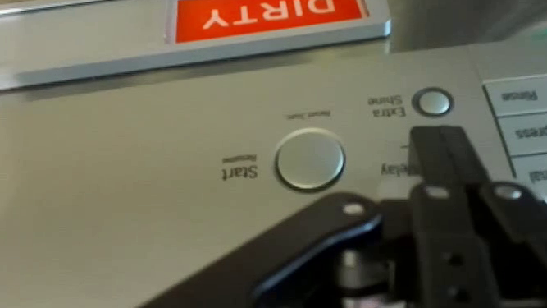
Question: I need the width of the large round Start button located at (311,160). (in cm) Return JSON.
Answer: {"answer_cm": 2.2}

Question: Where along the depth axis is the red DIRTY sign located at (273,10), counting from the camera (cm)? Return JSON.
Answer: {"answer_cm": 24.9}

